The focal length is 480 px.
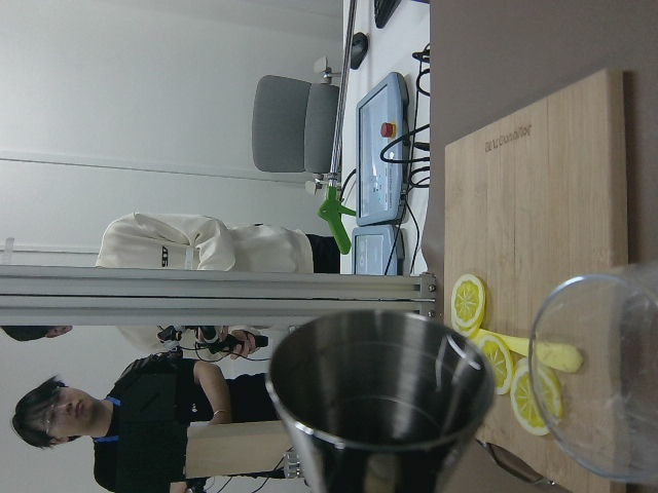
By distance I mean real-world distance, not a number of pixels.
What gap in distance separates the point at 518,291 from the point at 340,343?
291 millimetres

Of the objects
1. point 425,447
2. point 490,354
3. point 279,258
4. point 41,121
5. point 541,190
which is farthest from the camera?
point 41,121

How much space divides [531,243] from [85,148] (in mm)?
2418

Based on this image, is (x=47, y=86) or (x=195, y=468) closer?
(x=195, y=468)

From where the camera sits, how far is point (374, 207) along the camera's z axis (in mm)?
1043

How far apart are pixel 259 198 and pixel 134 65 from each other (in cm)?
92.3

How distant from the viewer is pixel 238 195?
254.0 centimetres

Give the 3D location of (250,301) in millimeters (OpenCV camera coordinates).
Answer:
(-92, 60, 553)

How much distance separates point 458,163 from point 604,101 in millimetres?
205

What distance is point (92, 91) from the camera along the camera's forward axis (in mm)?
2378

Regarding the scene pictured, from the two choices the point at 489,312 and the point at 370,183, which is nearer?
the point at 489,312

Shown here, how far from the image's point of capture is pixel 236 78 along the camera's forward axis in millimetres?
2570

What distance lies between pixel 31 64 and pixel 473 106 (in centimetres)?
249.6

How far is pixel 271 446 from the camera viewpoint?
3.850ft

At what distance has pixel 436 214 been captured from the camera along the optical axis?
627mm

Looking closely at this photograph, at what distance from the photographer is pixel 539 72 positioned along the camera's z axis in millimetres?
457

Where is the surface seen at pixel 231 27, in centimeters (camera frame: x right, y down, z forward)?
(-52.6, -119.8, 257.2)

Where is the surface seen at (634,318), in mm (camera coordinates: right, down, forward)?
(117, 27, 183)

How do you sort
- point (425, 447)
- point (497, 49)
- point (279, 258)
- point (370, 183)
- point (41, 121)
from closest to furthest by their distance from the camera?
1. point (425, 447)
2. point (497, 49)
3. point (370, 183)
4. point (279, 258)
5. point (41, 121)

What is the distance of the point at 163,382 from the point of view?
1097 mm

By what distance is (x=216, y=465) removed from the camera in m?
1.141

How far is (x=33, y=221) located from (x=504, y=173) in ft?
7.868

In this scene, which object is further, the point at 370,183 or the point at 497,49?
the point at 370,183
